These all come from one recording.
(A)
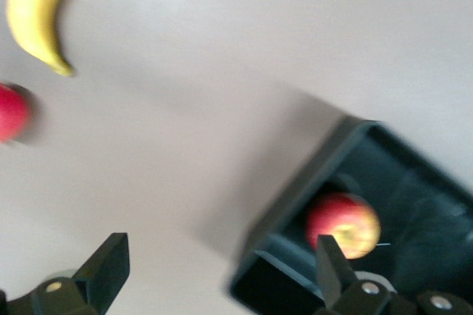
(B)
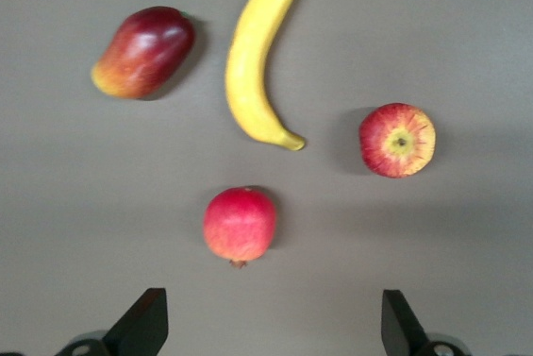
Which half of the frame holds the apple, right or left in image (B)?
right
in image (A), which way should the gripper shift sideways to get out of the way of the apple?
right
